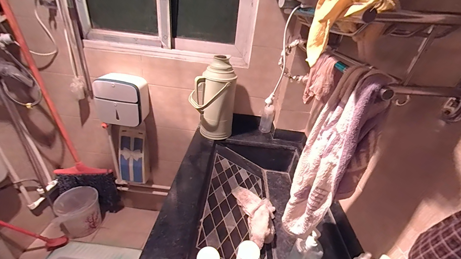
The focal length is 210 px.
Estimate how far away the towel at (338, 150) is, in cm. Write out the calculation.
Edges: (378, 70), (295, 236)
True size ~ 40.4 cm
Apparent size = sqrt((378 - 295)**2 + (236 - 70)**2) = 186 px
Distance from the camera = focal length * true size / apparent size = 210 * 40.4 / 186 = 45.6 cm
